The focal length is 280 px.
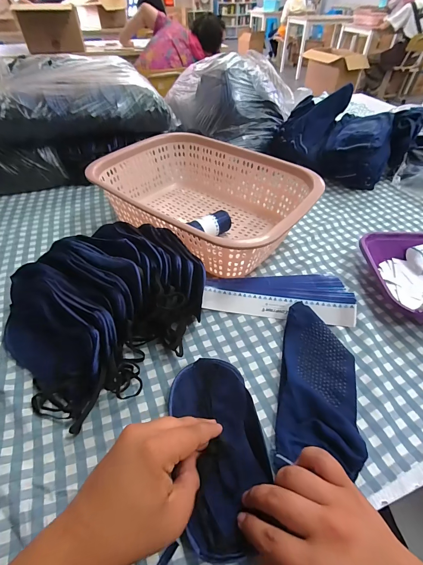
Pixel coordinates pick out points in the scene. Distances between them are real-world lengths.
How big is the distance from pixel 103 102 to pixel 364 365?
703 millimetres

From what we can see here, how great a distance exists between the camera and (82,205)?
2.030 feet

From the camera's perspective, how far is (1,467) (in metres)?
0.28

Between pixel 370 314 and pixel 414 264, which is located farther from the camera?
pixel 414 264

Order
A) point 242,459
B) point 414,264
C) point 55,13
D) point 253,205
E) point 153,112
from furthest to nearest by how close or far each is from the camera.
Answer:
1. point 55,13
2. point 153,112
3. point 253,205
4. point 414,264
5. point 242,459

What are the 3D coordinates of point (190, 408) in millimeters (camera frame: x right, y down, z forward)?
(-24, 140, 315)

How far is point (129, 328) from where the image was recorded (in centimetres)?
33.4

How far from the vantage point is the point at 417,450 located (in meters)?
0.29

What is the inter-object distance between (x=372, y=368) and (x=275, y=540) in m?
0.23

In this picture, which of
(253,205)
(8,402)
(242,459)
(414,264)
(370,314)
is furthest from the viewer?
(253,205)

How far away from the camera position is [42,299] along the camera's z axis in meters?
0.37

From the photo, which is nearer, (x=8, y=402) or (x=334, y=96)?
(x=8, y=402)

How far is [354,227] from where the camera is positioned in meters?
0.57

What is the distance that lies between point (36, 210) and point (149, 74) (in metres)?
1.90

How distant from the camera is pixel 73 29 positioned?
1922 millimetres

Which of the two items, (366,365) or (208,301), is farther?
(208,301)

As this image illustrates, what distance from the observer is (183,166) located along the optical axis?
654 millimetres

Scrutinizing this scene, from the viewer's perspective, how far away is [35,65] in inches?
26.22

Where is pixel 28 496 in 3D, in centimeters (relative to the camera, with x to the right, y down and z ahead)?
(-17.1, 20.0, 26.5)

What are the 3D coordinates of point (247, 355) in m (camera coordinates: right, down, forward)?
(0.047, 0.095, 0.368)

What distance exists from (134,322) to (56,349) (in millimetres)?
103

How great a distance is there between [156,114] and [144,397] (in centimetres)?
62.6

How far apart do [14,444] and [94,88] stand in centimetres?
67.3
